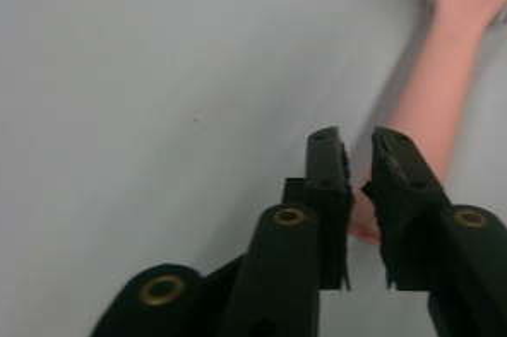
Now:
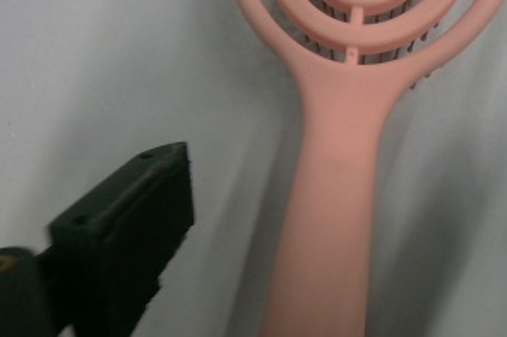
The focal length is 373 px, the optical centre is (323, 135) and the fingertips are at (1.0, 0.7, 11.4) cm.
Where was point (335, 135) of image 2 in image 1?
[455, 21]
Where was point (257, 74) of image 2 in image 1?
[397, 2]
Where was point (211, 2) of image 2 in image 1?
out of view
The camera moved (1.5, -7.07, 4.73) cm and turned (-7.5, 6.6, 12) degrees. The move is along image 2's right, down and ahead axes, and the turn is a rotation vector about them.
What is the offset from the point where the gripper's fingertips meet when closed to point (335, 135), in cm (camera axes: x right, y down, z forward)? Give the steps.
In image 1: (455, 21)
Lens distortion: small
With the camera's turn undone = (455, 21) rotated by (7.5, -6.6, -12) degrees = (382, -52)
Disparity in y = -52 − 135 = -187 px
Pixels from centre = -52 − 135 = -187 px
Depth = (focal length × move down − pixels from centre × move ahead) ÷ disparity = (373 × (-7.07) − (-187) × 4.73) ÷ (-187) = (-2637.11 − (-884.51)) ÷ (-187) = -1752.6 ÷ (-187) = 9.4 cm
Right of the camera = (x − centre x) × depth ÷ focal length = (335 − 323) × 9.4 ÷ 373 = 0.3 cm
Down from the camera = (y − centre y) × depth ÷ focal length = (135 − 135) × 9.4 ÷ 373 = 0.0 cm
Offset = (right, down, depth) − fingertips = (0.3, 0.0, 9.4) − (1.0, 0.7, 11.4) = (-0.7, -0.7, -2.0) cm
Would closing now pinch that exact spot? maybe
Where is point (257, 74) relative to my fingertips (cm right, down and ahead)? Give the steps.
In image 1: (397, 2)
Lens distortion: small
With the camera's turn undone = (397, 2) rotated by (7.5, -6.6, -12) degrees = (321, -63)
Disparity in y = -63 − 74 = -137 px
Pixels from centre = -63 − 135 = -198 px
Depth = (focal length × move down − pixels from centre × move ahead) ÷ disparity = (373 × (-7.07) − (-198) × 4.73) ÷ (-137) = (-2637.11 − (-936.54)) ÷ (-137) = -1700.57 ÷ (-137) = 12.4 cm
Right of the camera = (x − centre x) × depth ÷ focal length = (257 − 323) × 12.4 ÷ 373 = -2.2 cm
Down from the camera = (y − centre y) × depth ÷ focal length = (74 − 135) × 12.4 ÷ 373 = -2.0 cm
Offset = (right, down, depth) − fingertips = (-2.2, -2.0, 12.4) − (1.0, 0.7, 11.4) = (-3.2, -2.7, 1.0) cm
Would closing now pinch that exact spot? no
